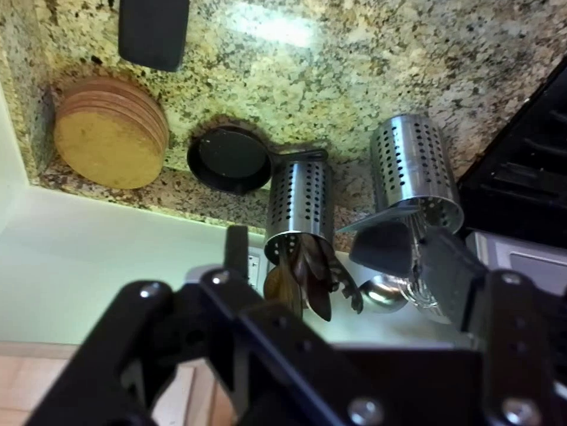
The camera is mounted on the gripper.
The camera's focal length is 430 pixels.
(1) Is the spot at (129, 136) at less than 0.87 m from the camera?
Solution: yes
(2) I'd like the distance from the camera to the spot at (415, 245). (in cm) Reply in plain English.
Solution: The spot at (415, 245) appears at a camera distance of 63.0 cm.
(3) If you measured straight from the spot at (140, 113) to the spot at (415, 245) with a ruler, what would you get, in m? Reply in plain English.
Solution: The estimated distance from the spot at (415, 245) to the spot at (140, 113) is 0.467 m.
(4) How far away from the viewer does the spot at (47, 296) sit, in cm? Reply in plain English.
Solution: In this image, the depth of the spot at (47, 296) is roughly 65.5 cm.
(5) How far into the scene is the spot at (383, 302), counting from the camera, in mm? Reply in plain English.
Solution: In camera coordinates, the spot at (383, 302) has a depth of 675 mm.
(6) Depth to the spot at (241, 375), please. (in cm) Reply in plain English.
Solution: The range from the camera to the spot at (241, 375) is 10.3 cm.
